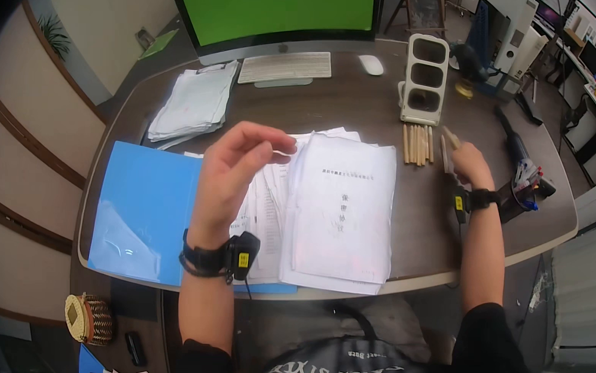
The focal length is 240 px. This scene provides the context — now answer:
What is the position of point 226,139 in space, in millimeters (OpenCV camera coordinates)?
(-76, -50, 238)

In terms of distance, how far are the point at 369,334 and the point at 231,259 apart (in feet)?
1.228

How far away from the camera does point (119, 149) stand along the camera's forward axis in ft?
1.500

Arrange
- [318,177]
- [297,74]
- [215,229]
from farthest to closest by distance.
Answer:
[297,74] → [318,177] → [215,229]

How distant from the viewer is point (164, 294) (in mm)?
558

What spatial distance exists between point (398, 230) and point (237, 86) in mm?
609

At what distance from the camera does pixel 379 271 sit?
1.269 ft

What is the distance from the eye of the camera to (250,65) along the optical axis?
0.694 meters

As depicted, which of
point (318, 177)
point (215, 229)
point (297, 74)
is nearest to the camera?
point (215, 229)

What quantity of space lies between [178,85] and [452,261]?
3.166 feet

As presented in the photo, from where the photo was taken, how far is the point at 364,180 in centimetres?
48.4

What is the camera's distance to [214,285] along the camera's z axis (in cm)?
28.1

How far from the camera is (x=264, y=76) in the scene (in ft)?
2.193

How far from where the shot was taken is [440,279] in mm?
402

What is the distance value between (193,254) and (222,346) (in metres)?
0.174

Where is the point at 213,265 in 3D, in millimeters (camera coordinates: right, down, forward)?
(-111, 99, 277)

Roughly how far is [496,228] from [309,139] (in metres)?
0.421

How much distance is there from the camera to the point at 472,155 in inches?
13.83

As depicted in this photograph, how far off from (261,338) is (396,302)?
356 mm

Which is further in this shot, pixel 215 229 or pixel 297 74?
pixel 297 74

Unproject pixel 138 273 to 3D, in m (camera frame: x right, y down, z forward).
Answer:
(-0.355, 0.179, 0.403)

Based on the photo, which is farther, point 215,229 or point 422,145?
point 422,145

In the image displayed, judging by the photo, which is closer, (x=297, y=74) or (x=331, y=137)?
(x=331, y=137)
